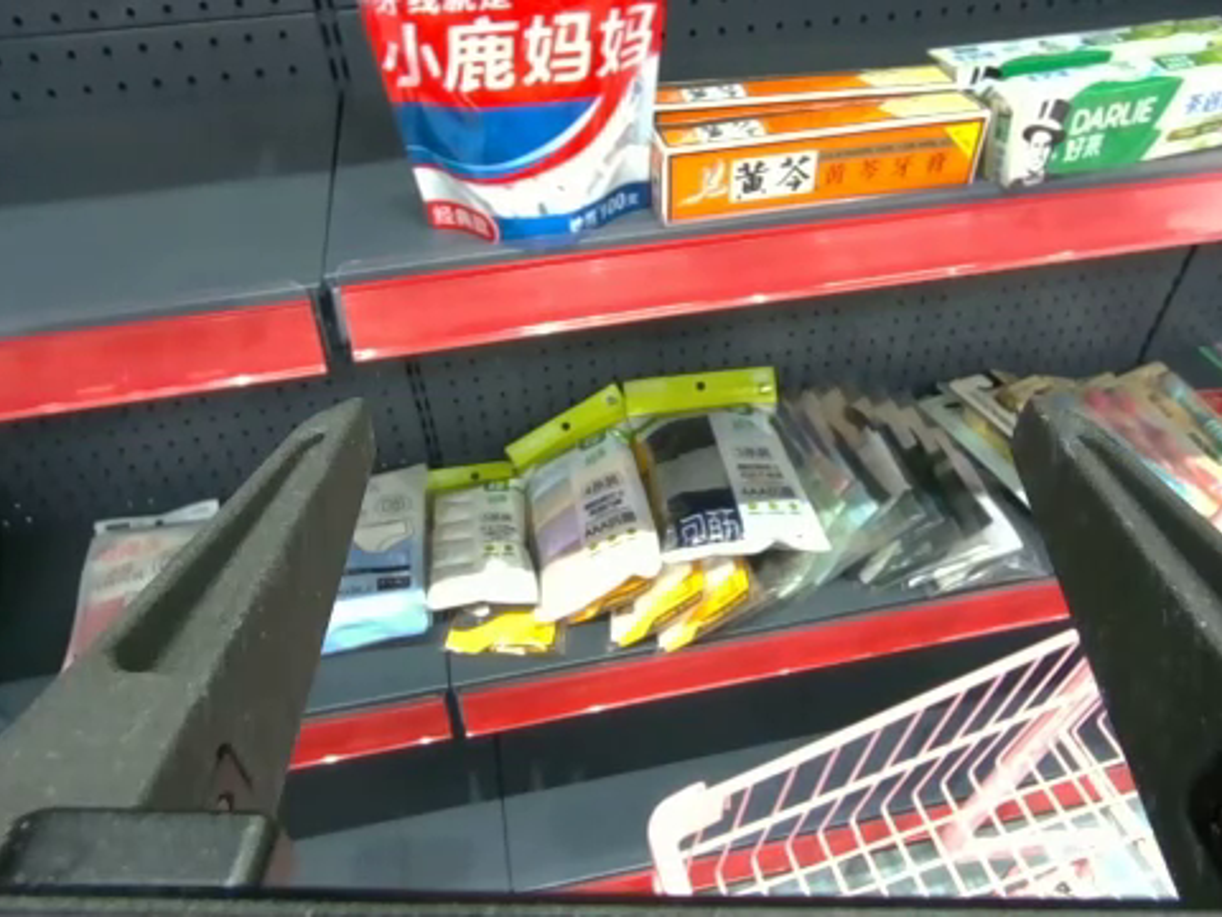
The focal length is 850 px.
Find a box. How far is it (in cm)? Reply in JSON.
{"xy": [894, 143], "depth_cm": 45.9}
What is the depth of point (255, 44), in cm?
61.7
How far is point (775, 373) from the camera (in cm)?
90.8
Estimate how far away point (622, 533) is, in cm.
74.4
